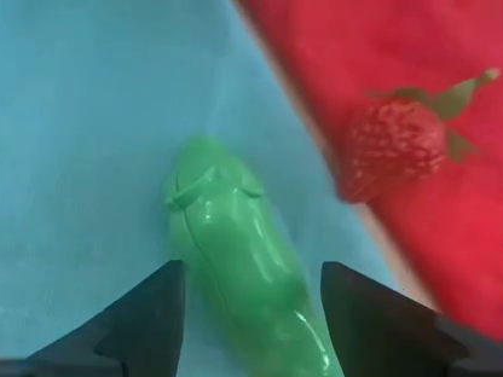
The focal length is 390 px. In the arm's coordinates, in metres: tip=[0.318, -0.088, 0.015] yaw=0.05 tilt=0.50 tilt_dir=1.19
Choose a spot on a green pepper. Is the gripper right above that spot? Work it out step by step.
Green pepper: at (248, 284)
Spot straight below the gripper: (242, 281)
Offset right in the picture ≈ 0.002 m
Offset up in the picture ≈ -0.001 m
Picture right, in the arm's axes = (cos(yaw), sin(yaw)) = (cos(0.05), sin(0.05)) = (0.999, 0.050)
Picture up, in the arm's axes = (-sin(yaw), cos(yaw)) = (-0.050, 0.999)
Move = offset right * picture right + offset up * picture up = 0.002 * (0.999, 0.050) + (-0.001) * (-0.050, 0.999) = (0.002, -0.001) m
Goal = tip + move = (0.318, -0.088) + (0.002, -0.001) = (0.320, -0.089) m
Distance to move = sqrt(0.002^2 + (-0.001)^2) = 0.002 m
Lined up (within 0.02 m)? 0.002 < 0.02, so yes
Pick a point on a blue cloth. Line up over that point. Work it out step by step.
Blue cloth: at (4, 181)
Spot straight below the gripper: (242, 281)
Offset right in the picture ≈ -0.070 m
Offset up in the picture ≈ 0.030 m
Picture right, in the arm's axes = (cos(yaw), sin(yaw)) = (cos(0.05), sin(0.05)) = (0.999, 0.050)
Picture up, in the arm's axes = (-sin(yaw), cos(yaw)) = (-0.050, 0.999)
Move = offset right * picture right + offset up * picture up = -0.070 * (0.999, 0.050) + 0.030 * (-0.050, 0.999) = (-0.071, 0.026) m
Goal = tip + move = (0.318, -0.088) + (-0.071, 0.026) = (0.247, -0.062) m
Distance to move = sqrt((-0.071)^2 + 0.026^2) = 0.076 m
Lined up to begin with (within 0.02 m)? 0.076 >= 0.02, so no
